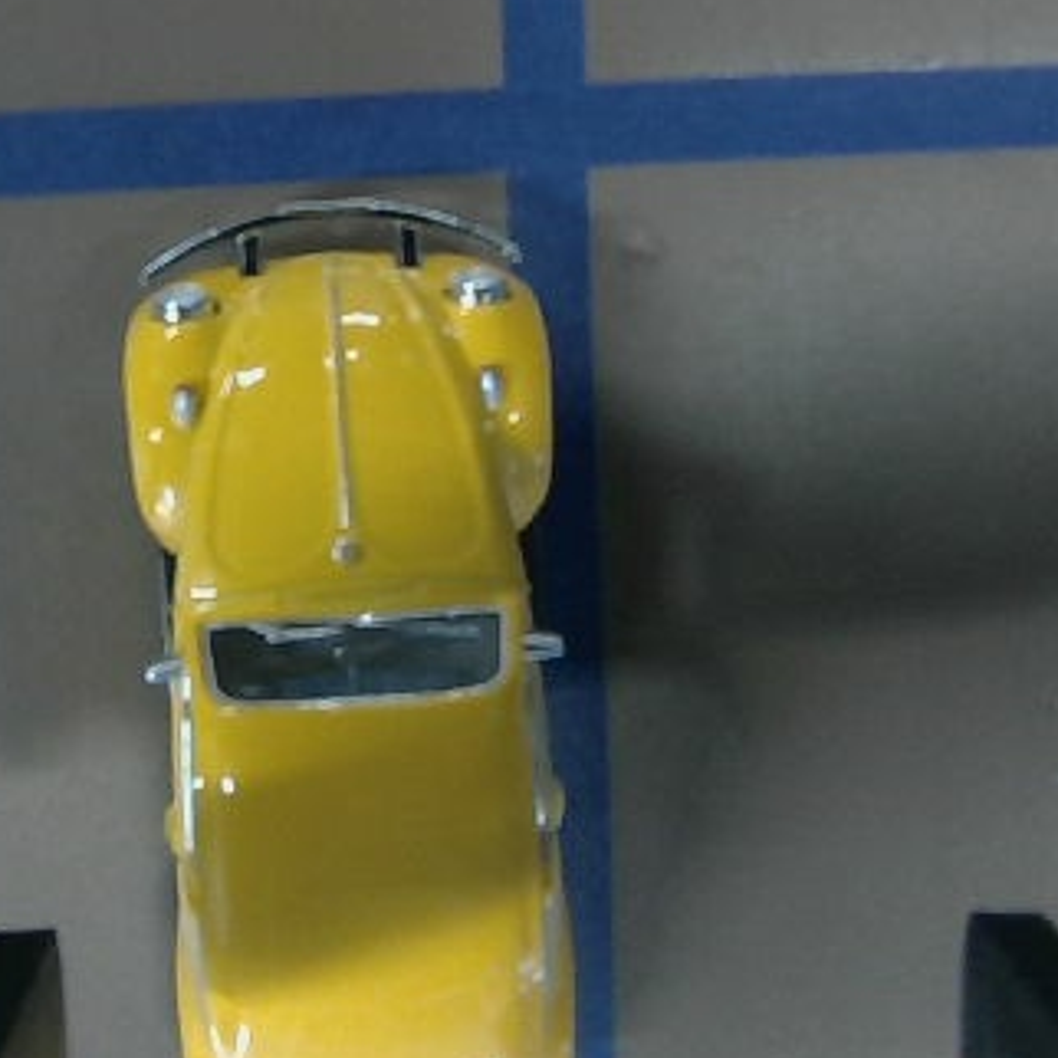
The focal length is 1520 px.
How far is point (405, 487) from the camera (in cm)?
16.2
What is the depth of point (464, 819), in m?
0.16
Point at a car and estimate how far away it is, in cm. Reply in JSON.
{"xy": [333, 395], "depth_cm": 16.4}
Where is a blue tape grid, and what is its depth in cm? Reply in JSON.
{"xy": [553, 126], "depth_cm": 18.8}
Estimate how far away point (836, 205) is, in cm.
19.1
